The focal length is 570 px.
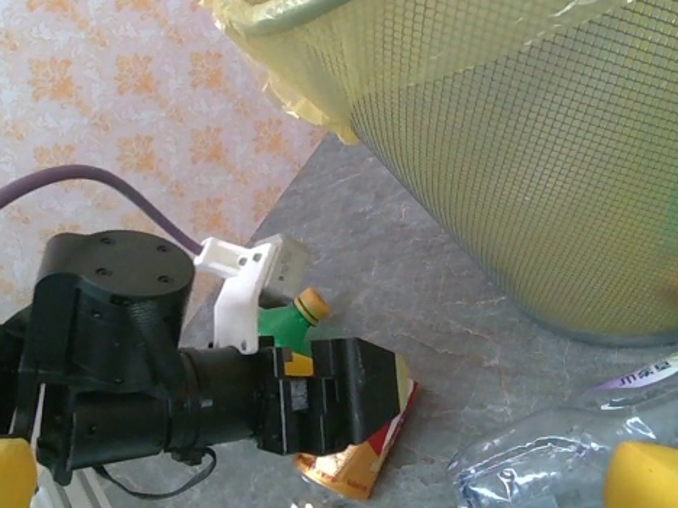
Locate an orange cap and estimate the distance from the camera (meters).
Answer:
(313,304), 0.501 meters

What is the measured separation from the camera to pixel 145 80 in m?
0.677

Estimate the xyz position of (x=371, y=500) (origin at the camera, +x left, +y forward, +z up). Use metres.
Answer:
(-0.022, 0.391, -0.171)

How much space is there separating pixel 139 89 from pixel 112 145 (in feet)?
0.250

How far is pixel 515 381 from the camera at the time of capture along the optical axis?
382mm

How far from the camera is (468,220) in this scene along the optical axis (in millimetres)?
300

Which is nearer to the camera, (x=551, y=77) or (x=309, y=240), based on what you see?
(x=551, y=77)

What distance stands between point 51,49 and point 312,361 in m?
0.503

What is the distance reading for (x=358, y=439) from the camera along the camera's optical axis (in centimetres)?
31.0

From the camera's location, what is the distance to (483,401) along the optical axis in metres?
0.387

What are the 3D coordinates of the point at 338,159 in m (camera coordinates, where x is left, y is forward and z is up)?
(0.002, 0.701, 0.116)

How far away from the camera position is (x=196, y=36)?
0.706 m

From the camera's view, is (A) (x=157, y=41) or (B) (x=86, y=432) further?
(A) (x=157, y=41)

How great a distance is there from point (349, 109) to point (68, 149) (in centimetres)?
50.0

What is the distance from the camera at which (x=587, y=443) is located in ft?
0.918

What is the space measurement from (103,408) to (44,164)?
461mm

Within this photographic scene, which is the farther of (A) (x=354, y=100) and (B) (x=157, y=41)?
(B) (x=157, y=41)

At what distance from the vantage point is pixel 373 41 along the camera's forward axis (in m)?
0.201
